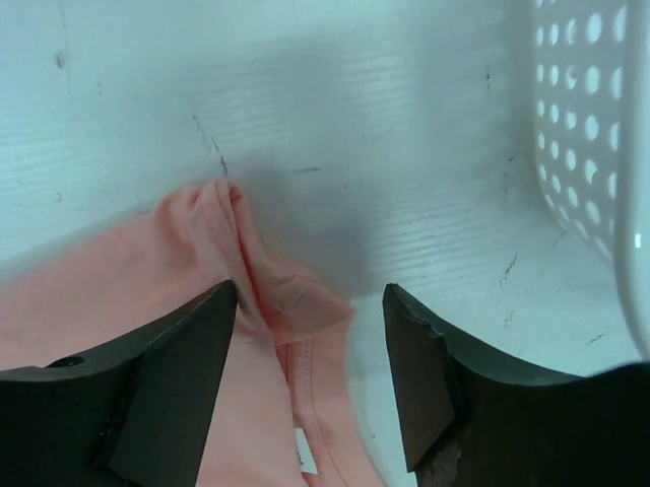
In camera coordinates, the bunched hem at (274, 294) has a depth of 6.5 in.
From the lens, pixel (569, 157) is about 4.7 in away.
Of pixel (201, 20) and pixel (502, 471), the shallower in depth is pixel (502, 471).
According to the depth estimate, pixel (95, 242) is 6.4 in from the camera.
